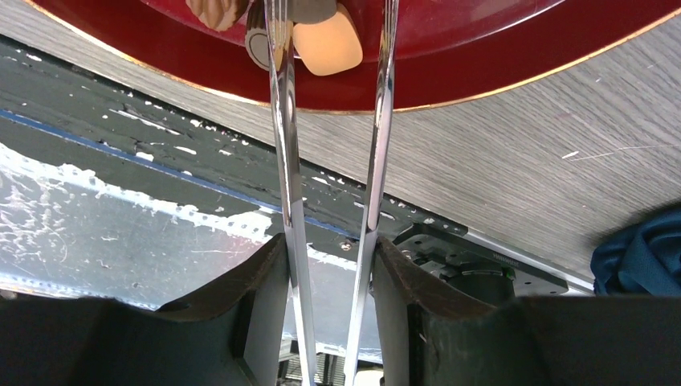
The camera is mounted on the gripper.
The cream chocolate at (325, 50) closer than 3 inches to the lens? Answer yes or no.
No
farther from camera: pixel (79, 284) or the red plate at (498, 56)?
Pixel (79, 284)
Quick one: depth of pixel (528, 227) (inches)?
About 10.9 inches
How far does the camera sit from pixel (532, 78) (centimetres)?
About 13.3 centimetres
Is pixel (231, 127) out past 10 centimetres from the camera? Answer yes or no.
Yes
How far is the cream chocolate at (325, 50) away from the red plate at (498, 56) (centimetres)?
About 7.1 centimetres
